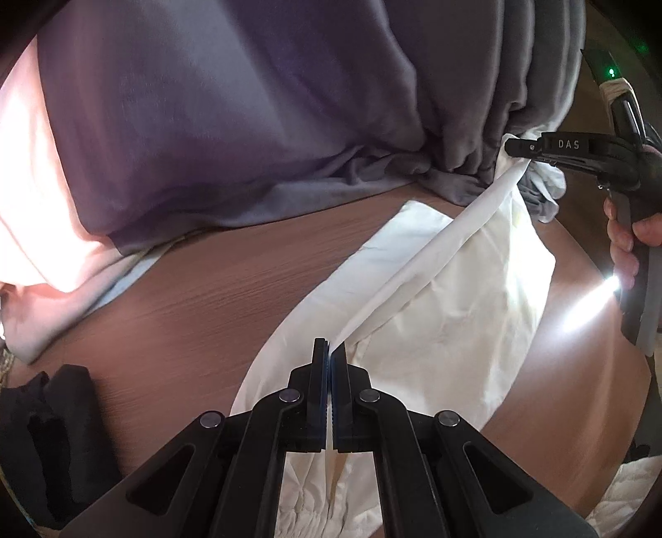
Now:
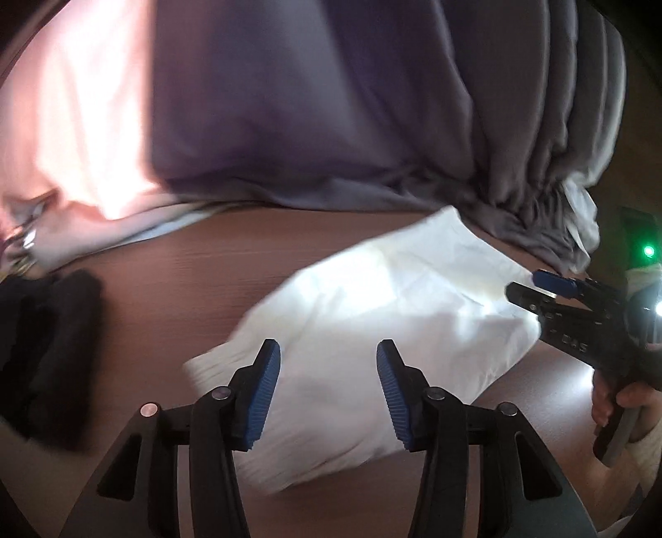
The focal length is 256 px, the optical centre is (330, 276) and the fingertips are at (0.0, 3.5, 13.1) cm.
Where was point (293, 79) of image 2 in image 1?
[204, 98]
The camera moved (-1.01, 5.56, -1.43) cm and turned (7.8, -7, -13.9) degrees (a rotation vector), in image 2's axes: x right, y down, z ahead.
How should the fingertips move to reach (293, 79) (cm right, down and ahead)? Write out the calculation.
Match in image 1: (204, 98)
Lens distortion: too large to triangulate
Depth by eye: about 20.0 cm
Right of the camera: about -3.7 cm
Down from the camera: about -20.0 cm
From the fingertips = (right, down, depth) - fingertips = (-3.7, -20.0, 20.0) - (0.0, 3.5, 13.1) = (-3.7, -23.5, 6.9) cm
Between the fingers? no
